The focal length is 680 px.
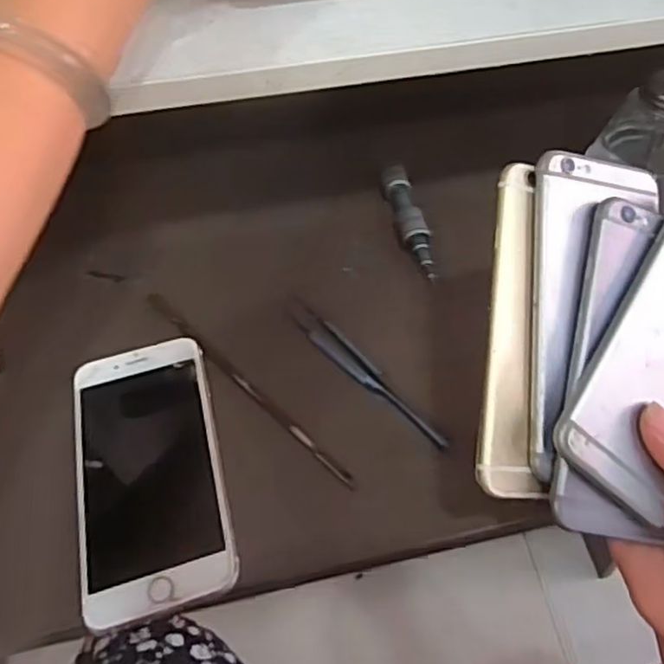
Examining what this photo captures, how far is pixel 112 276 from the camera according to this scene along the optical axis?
0.43 meters

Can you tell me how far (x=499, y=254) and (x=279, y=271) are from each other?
16.9cm

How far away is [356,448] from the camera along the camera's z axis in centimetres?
35.1

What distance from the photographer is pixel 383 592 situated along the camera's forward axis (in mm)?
1095

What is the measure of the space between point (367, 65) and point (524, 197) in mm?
105

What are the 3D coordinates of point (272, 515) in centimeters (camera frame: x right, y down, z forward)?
(-2.6, 8.4, 33.7)

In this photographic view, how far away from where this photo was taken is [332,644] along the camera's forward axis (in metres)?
1.08

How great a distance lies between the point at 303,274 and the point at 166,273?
0.278ft

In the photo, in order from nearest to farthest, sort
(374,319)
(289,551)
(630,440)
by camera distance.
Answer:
(630,440) < (289,551) < (374,319)

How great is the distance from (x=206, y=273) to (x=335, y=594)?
2.633ft

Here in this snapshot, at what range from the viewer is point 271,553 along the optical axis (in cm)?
32.8

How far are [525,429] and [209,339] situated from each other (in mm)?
189

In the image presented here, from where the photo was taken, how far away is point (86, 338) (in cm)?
40.3

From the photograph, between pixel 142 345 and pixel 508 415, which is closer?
pixel 508 415

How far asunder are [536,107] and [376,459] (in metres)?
0.36

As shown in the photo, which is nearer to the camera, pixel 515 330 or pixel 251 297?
pixel 515 330

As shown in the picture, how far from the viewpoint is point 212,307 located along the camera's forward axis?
402 mm

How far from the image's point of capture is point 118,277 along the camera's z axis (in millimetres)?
432

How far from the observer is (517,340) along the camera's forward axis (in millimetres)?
275

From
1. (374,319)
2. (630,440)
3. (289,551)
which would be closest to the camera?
(630,440)

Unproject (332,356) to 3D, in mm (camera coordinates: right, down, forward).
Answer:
(2, 11, 378)

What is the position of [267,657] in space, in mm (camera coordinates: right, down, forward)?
(-90, 478, 1098)

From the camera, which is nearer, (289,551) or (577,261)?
(577,261)
